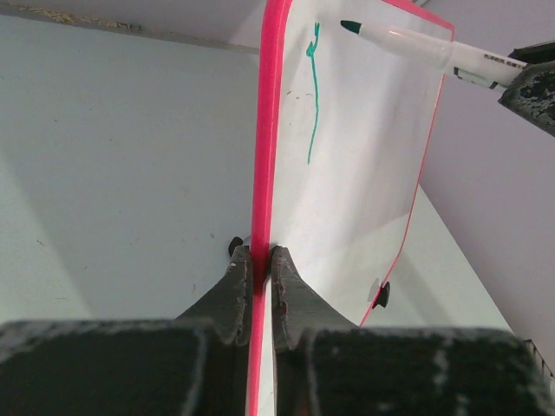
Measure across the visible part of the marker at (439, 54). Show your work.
Physical span ~ 6.7 cm
Opposite edges: (341, 24), (514, 77)
Apparent span = sqrt((514 - 341)**2 + (77 - 24)**2) = 181 px
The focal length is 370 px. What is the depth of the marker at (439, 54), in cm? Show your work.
Depth = focal length * physical span / apparent span = 370 * 6.7 / 181 = 13.7 cm
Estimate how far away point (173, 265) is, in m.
0.315
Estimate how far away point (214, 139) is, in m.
0.427
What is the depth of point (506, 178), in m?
0.730
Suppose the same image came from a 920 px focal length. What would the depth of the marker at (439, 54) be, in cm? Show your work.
Depth = focal length * physical span / apparent span = 920 * 6.7 / 181 = 34.1 cm
